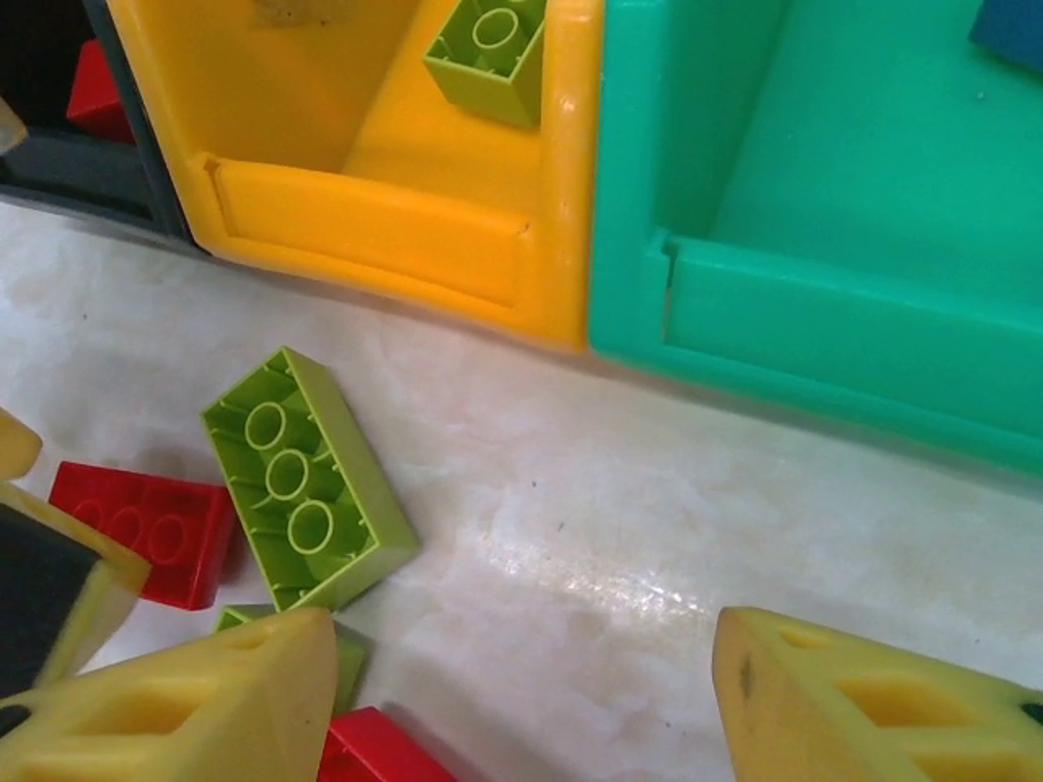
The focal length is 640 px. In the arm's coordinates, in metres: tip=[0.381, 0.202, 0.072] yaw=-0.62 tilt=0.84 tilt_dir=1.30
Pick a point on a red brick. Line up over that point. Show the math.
Red brick: pixel (147, 530)
Spot straight below the gripper: (617, 630)
Gap right in the picture ≈ -0.123 m
Gap up in the picture ≈ 0.025 m
Picture right, in the arm's axes = (cos(yaw), sin(yaw)) = (cos(-0.62), sin(-0.62)) = (0.814, -0.581)
Picture up, in the arm's axes = (-sin(yaw), cos(yaw)) = (0.581, 0.814)
Move = gap right × picture right + gap up × picture up = -0.123 × (0.814, -0.581) + 0.025 × (0.581, 0.814) = (-0.086, 0.092) m
New position = tip + move = (0.381, 0.202) + (-0.086, 0.092) = (0.295, 0.294) m
Length of the move = √((-0.086)² + 0.092²) = 0.126 m
Lined up to begin with (within 0.02 m)? 0.126 ≥ 0.02, so no
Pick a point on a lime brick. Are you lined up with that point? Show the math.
Lime brick: pixel (302, 481)
Spot straight below the gripper: (617, 630)
Gap right in the picture ≈ -0.072 m
Gap up in the picture ≈ 0.035 m
Picture right, in the arm's axes = (cos(yaw), sin(yaw)) = (cos(-0.62), sin(-0.62)) = (0.814, -0.581)
Picture up, in the arm's axes = (-sin(yaw), cos(yaw)) = (0.581, 0.814)
Move = gap right × picture right + gap up × picture up = -0.072 × (0.814, -0.581) + 0.035 × (0.581, 0.814) = (-0.038, 0.070) m
New position = tip + move = (0.381, 0.202) + (-0.038, 0.070) = (0.343, 0.272) m
Length of the move = √((-0.038)² + 0.070²) = 0.080 m
Lined up (within 0.02 m)? 0.080 ≥ 0.02, so no
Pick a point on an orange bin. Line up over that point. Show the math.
Orange bin: pixel (375, 228)
Spot straight below the gripper: (617, 630)
Gap right in the picture ≈ -0.043 m
Gap up in the picture ≈ 0.089 m
Picture right, in the arm's axes = (cos(yaw), sin(yaw)) = (cos(-0.62), sin(-0.62)) = (0.814, -0.581)
Picture up, in the arm's axes = (-sin(yaw), cos(yaw)) = (0.581, 0.814)
Move = gap right × picture right + gap up × picture up = -0.043 × (0.814, -0.581) + 0.089 × (0.581, 0.814) = (0.017, 0.097) m
New position = tip + move = (0.381, 0.202) + (0.017, 0.097) = (0.398, 0.299) m
Length of the move = √(0.017² + 0.097²) = 0.098 m
Lined up to begin with (within 0.02 m)? 0.098 ≥ 0.02, so no
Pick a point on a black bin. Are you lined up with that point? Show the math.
Black bin: pixel (82, 163)
Spot straight below the gripper: (617, 630)
Gap right in the picture ≈ -0.148 m
Gap up in the picture ≈ 0.134 m
Picture right, in the arm's axes = (cos(yaw), sin(yaw)) = (cos(-0.62), sin(-0.62)) = (0.814, -0.581)
Picture up, in the arm's axes = (-sin(yaw), cos(yaw)) = (0.581, 0.814)
Move = gap right × picture right + gap up × picture up = -0.148 × (0.814, -0.581) + 0.134 × (0.581, 0.814) = (-0.043, 0.195) m
New position = tip + move = (0.381, 0.202) + (-0.043, 0.195) = (0.338, 0.397) m
Length of the move = √((-0.043)² + 0.195²) = 0.200 m
Lined up (within 0.02 m)? 0.200 ≥ 0.02, so no
